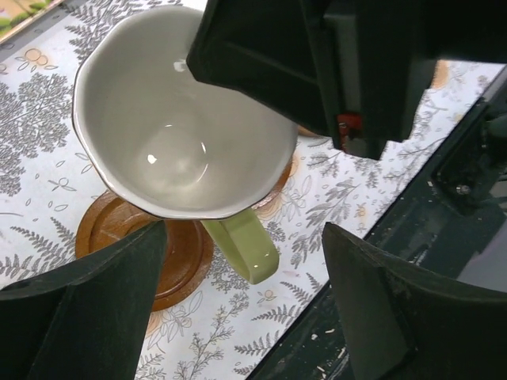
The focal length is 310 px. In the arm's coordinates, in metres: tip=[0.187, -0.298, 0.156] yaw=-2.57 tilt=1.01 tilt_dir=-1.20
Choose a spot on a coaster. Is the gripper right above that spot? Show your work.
Coaster: at (112, 218)
Spot straight below the gripper: (244, 230)
Error right in the image ~ -0.073 m
Error up in the image ~ 0.007 m
Image right, in the arm's axes = (cos(yaw), sin(yaw)) = (cos(-2.57), sin(-2.57)) = (-0.841, -0.541)
Image up, in the arm's axes = (-sin(yaw), cos(yaw)) = (0.541, -0.841)
Move = error right * image right + error up * image up = -0.073 * (-0.841, -0.541) + 0.007 * (0.541, -0.841) = (0.065, 0.034) m
Goal = tip + move = (0.187, -0.298) + (0.065, 0.034) = (0.252, -0.264) m
Length of the move = sqrt(0.065**2 + 0.034**2) = 0.073 m
Lined up (within 0.02 m)? 0.073 >= 0.02, so no
